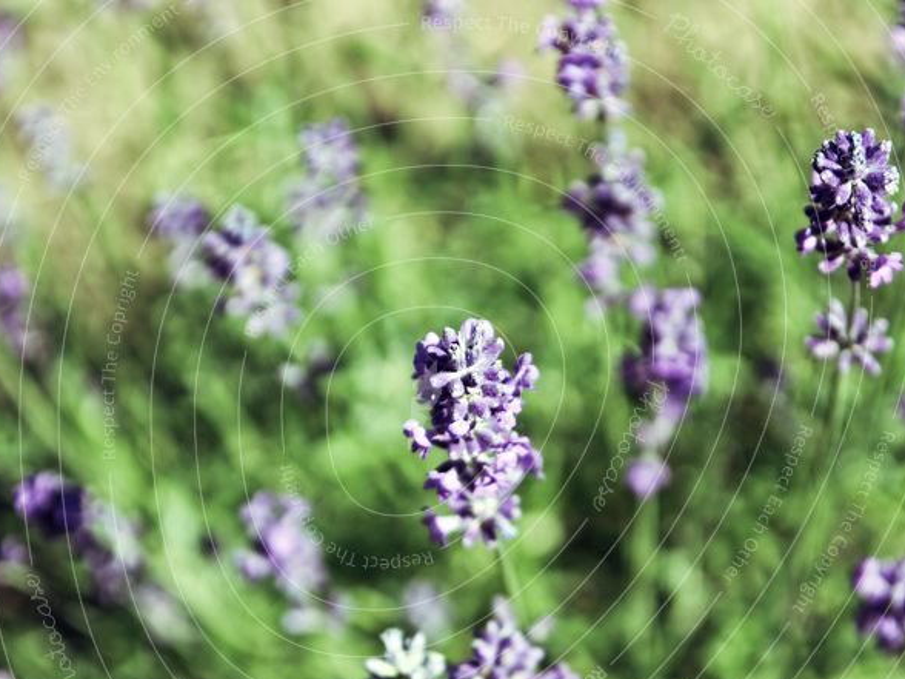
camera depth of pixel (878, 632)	0.34 m
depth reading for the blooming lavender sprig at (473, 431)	0.28 m
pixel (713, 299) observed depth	0.35 m
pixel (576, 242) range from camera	0.35 m
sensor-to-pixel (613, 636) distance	0.35 m
